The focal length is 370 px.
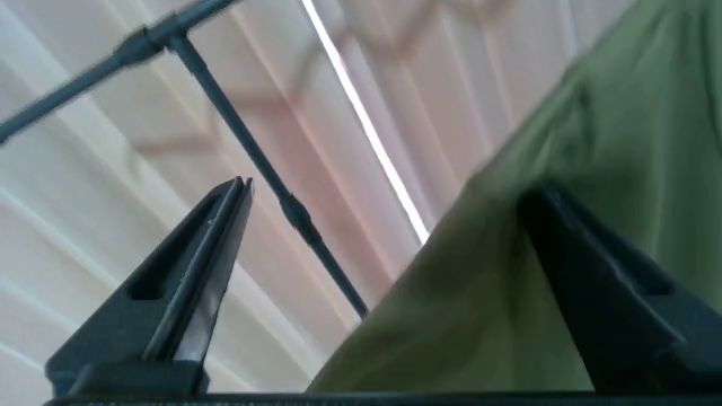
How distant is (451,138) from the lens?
753 mm

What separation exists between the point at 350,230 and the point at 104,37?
579 mm

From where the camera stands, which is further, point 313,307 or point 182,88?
point 313,307

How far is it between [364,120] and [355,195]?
0.623ft

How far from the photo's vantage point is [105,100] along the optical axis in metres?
0.605

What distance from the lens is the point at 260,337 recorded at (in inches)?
39.56

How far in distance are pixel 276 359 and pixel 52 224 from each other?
64.6 centimetres

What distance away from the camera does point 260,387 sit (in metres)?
1.124

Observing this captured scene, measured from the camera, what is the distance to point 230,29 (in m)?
0.603

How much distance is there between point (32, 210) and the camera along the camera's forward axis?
70.7 centimetres

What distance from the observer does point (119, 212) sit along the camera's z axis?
29.27 inches

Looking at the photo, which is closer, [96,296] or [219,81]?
[219,81]

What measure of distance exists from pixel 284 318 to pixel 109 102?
608mm

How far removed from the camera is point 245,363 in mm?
1054

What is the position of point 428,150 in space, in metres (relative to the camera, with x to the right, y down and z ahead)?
(0.142, -0.106, 0.750)

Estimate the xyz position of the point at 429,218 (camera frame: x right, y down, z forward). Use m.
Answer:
(0.156, 0.033, 0.811)

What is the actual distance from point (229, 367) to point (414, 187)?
2.481ft

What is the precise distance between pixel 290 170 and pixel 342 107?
0.173 meters

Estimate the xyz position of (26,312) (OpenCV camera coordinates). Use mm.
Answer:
(-757, 253, 840)

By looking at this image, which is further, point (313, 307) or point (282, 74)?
point (313, 307)

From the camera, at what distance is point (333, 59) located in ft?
2.015
